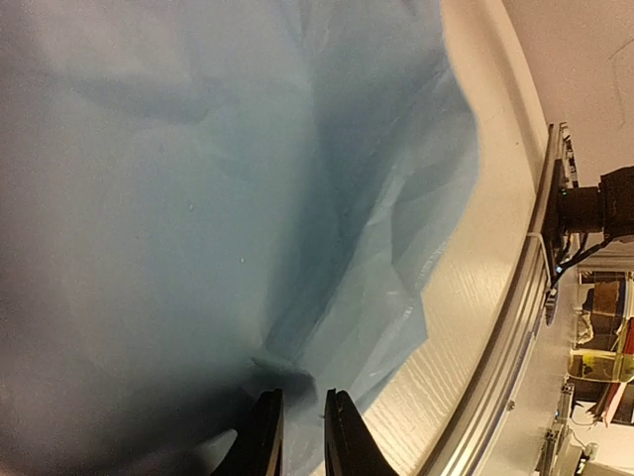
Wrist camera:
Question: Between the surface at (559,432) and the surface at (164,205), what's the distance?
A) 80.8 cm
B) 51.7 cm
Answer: A

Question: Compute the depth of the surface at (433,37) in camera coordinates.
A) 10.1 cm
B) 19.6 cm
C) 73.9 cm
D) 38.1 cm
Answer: B

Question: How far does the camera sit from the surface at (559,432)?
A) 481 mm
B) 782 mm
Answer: A

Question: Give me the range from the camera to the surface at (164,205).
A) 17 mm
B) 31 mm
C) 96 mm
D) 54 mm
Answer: C

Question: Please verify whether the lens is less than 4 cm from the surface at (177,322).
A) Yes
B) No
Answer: B

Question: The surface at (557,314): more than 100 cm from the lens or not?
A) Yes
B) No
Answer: B

